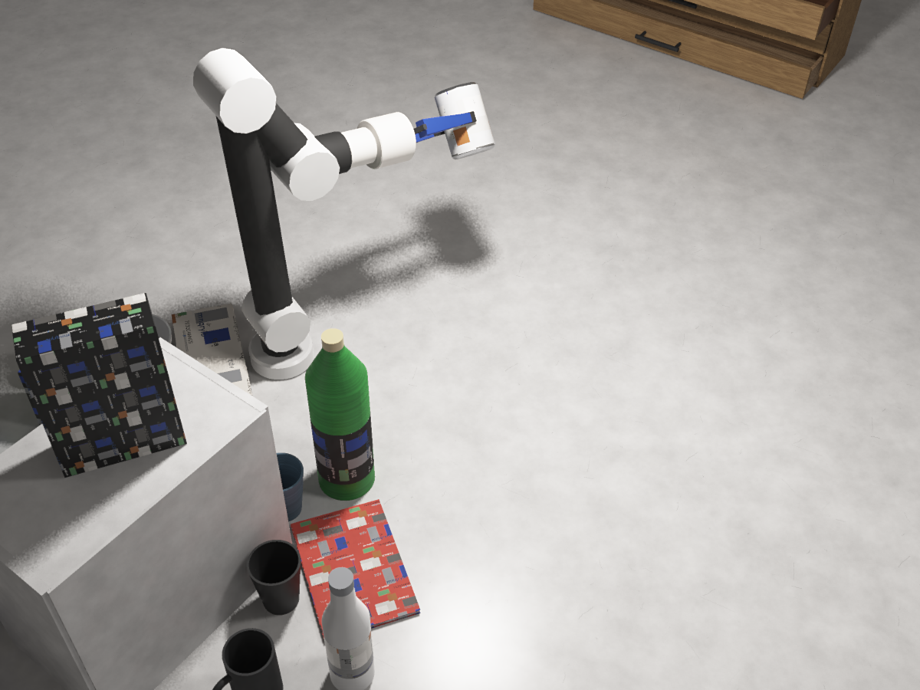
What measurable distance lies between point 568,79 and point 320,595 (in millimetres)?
1473

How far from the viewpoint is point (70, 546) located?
3.781 feet

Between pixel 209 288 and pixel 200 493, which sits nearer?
pixel 200 493

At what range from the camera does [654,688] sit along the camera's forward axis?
1.38 m

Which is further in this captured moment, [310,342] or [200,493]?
[310,342]

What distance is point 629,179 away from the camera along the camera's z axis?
2187mm

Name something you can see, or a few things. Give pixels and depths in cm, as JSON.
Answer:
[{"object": "book", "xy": [361, 553], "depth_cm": 151.7}, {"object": "bottle", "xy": [347, 634], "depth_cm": 127.2}]

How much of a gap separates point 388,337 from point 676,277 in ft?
1.85

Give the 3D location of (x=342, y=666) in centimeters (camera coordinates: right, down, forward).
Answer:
(-15.0, 40.9, 132.4)

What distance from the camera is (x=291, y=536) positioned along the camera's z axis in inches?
60.89

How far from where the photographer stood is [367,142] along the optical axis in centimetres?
157.8

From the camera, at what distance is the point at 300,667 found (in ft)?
4.59

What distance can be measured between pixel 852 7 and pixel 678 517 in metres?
1.45

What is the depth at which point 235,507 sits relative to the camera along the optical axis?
4.393 ft

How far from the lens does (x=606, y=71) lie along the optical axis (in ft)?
8.18

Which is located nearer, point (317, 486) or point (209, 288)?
point (317, 486)

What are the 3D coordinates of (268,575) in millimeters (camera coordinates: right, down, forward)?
(-269, 324, 1464)

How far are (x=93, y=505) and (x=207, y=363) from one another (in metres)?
0.59
